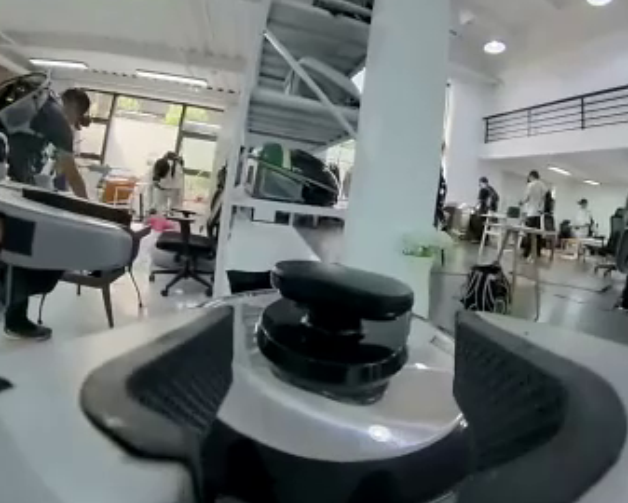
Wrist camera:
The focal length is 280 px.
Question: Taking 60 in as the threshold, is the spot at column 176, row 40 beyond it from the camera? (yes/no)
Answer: Yes

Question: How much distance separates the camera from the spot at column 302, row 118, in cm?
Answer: 128.2 cm

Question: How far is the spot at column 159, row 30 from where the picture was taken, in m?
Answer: 2.847 m

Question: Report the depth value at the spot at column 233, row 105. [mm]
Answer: 4366 mm

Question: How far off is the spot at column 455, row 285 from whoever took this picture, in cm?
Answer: 283.3 cm

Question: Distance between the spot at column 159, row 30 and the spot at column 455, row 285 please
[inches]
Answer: 194.9 in

